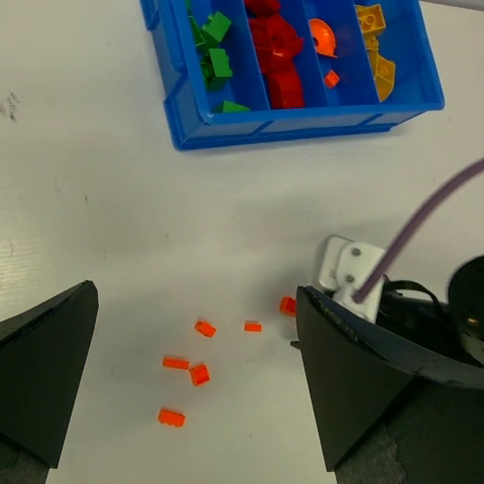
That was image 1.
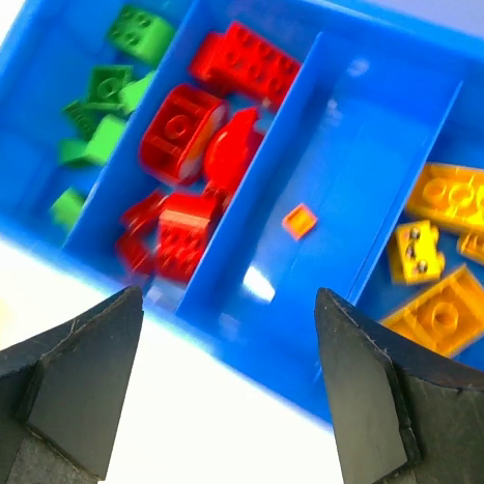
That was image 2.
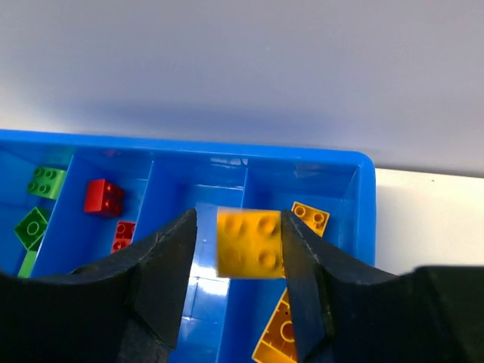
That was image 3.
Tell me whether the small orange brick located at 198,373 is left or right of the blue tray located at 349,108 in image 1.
Left

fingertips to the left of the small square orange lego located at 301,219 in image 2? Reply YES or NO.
YES

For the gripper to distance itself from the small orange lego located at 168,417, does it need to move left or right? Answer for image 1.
Right

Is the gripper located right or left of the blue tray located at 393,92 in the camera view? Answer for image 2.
Left

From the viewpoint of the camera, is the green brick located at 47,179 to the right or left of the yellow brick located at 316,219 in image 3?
Left

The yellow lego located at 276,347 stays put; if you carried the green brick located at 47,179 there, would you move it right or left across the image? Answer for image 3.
Right

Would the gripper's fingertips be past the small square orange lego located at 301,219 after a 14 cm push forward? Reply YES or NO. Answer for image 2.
YES

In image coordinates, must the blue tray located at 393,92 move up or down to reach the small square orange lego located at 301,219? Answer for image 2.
Down

